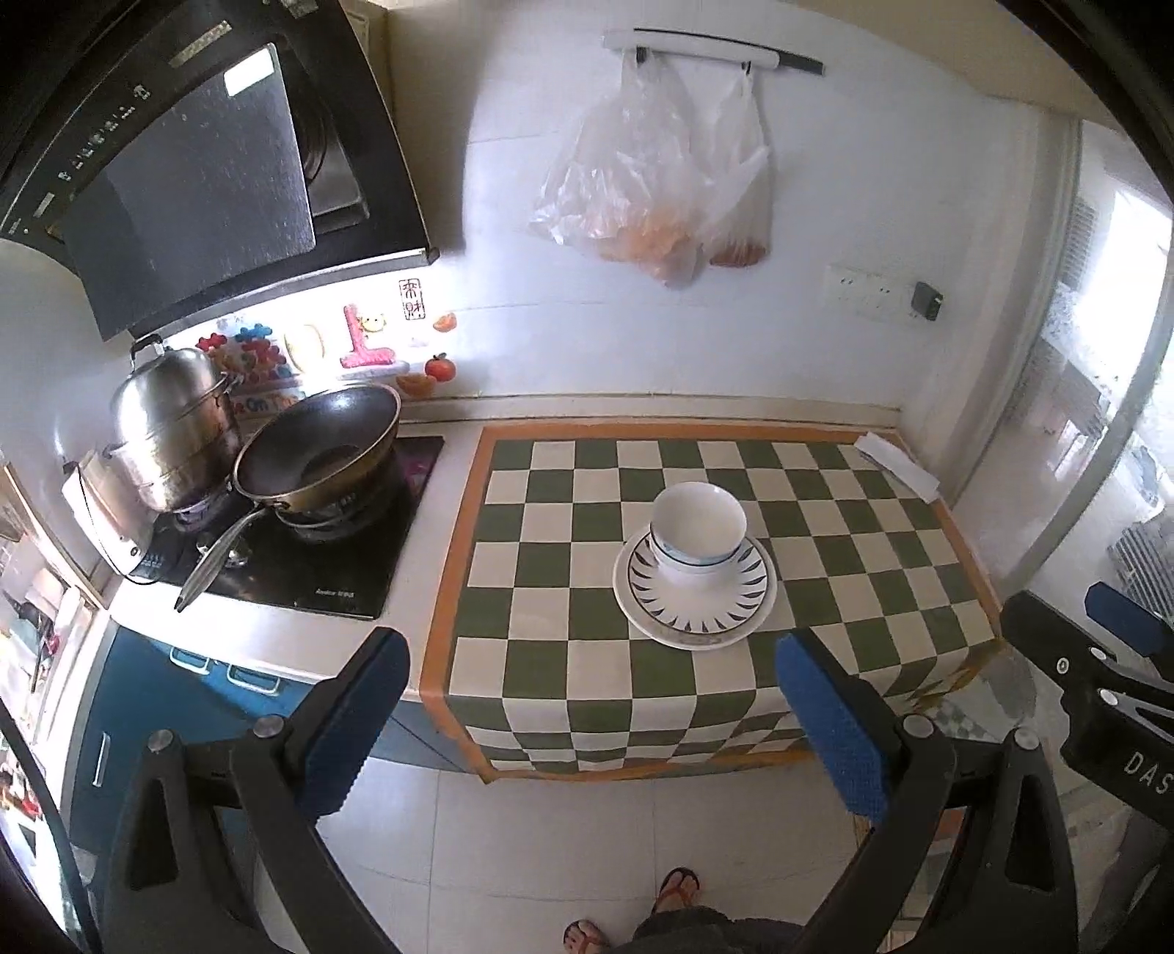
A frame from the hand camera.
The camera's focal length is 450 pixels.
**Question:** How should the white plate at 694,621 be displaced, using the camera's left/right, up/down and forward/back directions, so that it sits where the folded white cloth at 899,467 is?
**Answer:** 47.3 centimeters right / 20.4 centimeters up / 21.5 centimeters forward

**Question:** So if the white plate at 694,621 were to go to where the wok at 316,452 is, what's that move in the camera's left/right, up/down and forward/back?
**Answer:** 60.3 centimeters left / 22.5 centimeters up / 17.1 centimeters forward

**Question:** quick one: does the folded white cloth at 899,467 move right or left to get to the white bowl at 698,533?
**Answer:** left

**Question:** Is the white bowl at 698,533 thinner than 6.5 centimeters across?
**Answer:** no

